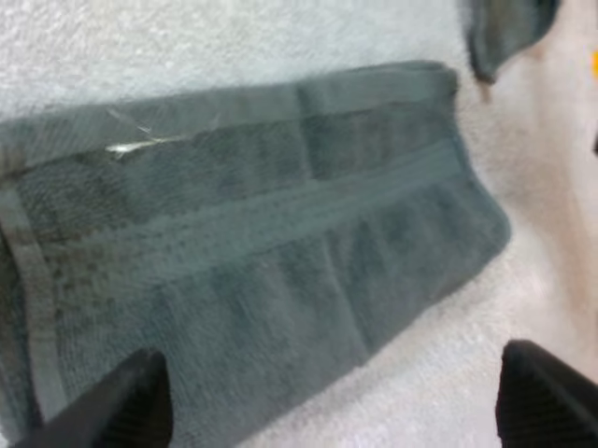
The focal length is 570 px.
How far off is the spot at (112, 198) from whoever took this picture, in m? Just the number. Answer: 0.204
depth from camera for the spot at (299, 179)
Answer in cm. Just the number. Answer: 27.0
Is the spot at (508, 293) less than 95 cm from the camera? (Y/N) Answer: Y
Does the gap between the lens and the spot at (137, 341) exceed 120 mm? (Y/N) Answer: Y
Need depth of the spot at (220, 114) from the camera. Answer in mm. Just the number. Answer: 239
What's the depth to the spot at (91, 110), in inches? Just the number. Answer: 7.9
